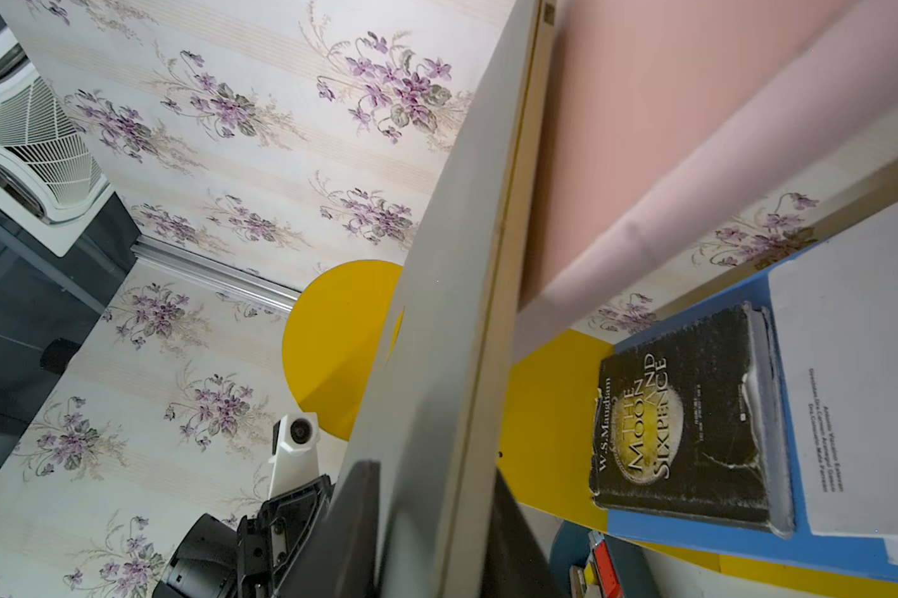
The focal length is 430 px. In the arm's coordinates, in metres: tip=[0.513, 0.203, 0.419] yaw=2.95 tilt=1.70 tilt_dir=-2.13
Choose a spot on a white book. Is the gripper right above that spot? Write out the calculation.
White book: pixel (896, 304)
Spot straight below the gripper: (419, 485)
Offset right in the image ≈ 0.094 m
Offset up in the image ≈ 0.127 m
Image right, in the arm's axes = (cos(yaw), sin(yaw)) = (cos(2.95), sin(2.95)) = (-0.982, 0.190)
Image up, in the arm's axes = (-sin(yaw), cos(yaw)) = (-0.190, -0.982)
Move = offset right · image right + offset up · image up = 0.094 · (-0.982, 0.190) + 0.127 · (-0.190, -0.982) = (-0.116, -0.107) m
Goal = tip + move = (0.513, 0.203) + (-0.116, -0.107) = (0.397, 0.096) m
Length of the move = √((-0.116)² + (-0.107)²) = 0.158 m
Lined up (within 0.02 m)? 0.158 ≥ 0.02, so no
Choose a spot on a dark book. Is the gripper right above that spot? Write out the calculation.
Dark book: pixel (689, 433)
Spot straight below the gripper: (419, 485)
Offset right in the image ≈ -0.035 m, after correcting for the viewing angle (in raw pixels, the point is right of the landing spot)
Offset up in the image ≈ 0.257 m
Image right, in the arm's axes = (cos(yaw), sin(yaw)) = (cos(2.95), sin(2.95)) = (-0.982, 0.190)
Image up, in the arm's axes = (-sin(yaw), cos(yaw)) = (-0.190, -0.982)
Move = offset right · image right + offset up · image up = -0.035 · (-0.982, 0.190) + 0.257 · (-0.190, -0.982) = (-0.014, -0.259) m
Goal = tip + move = (0.513, 0.203) + (-0.014, -0.259) = (0.499, -0.056) m
Length of the move = √((-0.014)² + (-0.259)²) = 0.259 m
Lined up (within 0.02 m)? 0.259 ≥ 0.02, so no
